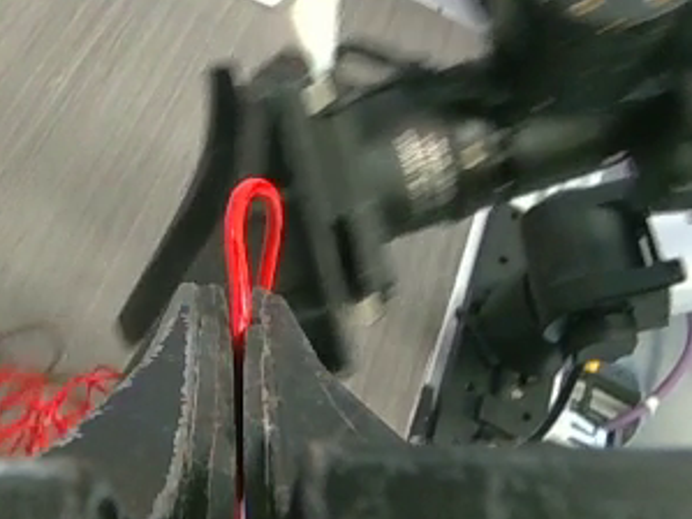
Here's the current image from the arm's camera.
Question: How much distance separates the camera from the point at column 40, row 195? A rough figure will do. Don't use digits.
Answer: Twenty inches.

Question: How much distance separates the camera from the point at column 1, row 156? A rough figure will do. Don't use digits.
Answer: Twenty inches.

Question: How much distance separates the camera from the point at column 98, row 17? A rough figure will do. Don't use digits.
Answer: Twenty-three inches.

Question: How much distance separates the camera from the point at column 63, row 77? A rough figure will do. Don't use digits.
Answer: Twenty-two inches.

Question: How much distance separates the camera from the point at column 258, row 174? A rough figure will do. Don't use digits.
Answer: Eleven inches.

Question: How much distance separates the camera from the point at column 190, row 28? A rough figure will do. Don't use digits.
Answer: Twenty-four inches.

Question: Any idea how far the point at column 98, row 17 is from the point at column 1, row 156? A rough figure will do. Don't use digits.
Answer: Five inches.

